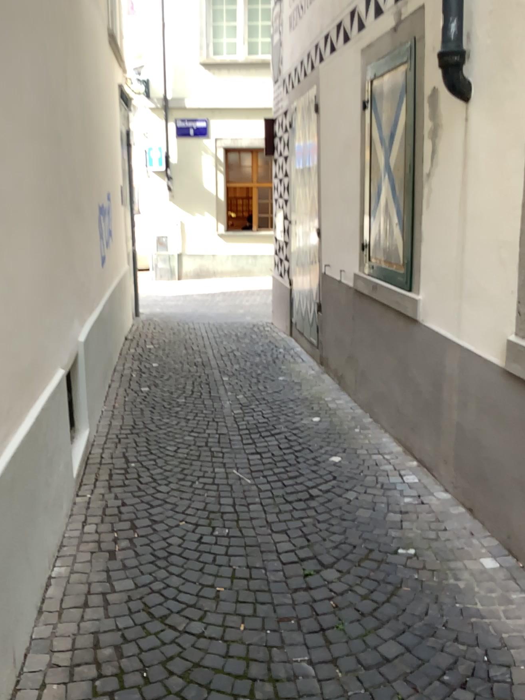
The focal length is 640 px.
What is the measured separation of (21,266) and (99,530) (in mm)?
1456

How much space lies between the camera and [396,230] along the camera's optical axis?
14.1 ft

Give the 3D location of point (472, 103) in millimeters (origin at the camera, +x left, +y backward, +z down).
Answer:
(-1027, -3085, -1204)

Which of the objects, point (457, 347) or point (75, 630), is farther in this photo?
point (457, 347)

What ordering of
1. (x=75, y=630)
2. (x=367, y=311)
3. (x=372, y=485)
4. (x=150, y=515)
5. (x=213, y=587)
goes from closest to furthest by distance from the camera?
(x=75, y=630), (x=213, y=587), (x=150, y=515), (x=372, y=485), (x=367, y=311)

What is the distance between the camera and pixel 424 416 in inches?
157

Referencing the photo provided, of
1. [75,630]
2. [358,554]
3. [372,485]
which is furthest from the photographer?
[372,485]

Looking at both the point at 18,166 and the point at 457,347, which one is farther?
the point at 457,347

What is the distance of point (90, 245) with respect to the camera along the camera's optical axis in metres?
4.71

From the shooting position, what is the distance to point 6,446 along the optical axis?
207cm

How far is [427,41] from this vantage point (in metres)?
3.49

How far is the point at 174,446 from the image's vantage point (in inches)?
175

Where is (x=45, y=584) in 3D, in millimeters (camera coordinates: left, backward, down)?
(912, -2694, 987)

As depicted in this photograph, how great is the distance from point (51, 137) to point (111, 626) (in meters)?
2.26

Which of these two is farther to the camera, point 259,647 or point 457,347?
point 457,347

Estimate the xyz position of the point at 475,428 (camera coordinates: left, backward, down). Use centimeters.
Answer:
(-109, -328, 40)

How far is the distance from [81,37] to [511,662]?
4.69 meters

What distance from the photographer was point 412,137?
12.8ft

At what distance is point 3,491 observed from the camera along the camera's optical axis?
2040 mm

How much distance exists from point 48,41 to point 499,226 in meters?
2.35

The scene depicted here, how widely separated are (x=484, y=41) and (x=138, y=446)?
10.4 feet

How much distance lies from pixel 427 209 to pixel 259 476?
1.92m

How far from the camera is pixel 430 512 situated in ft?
11.3
